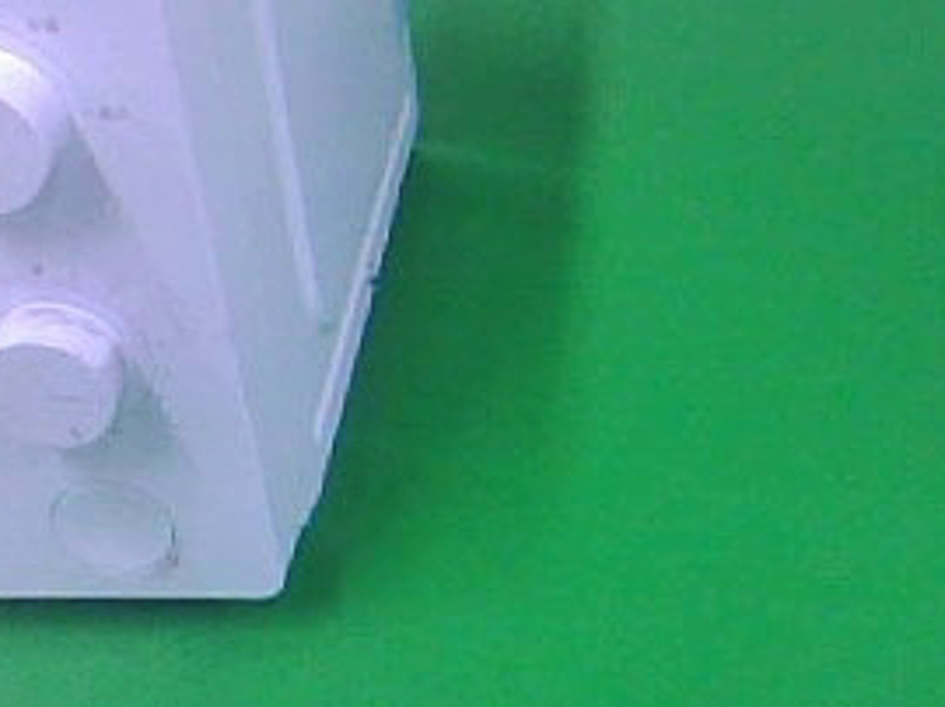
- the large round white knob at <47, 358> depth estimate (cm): 44.3
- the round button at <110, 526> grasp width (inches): 1.4
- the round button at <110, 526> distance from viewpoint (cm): 49.9
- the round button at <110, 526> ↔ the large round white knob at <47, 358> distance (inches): 2.9
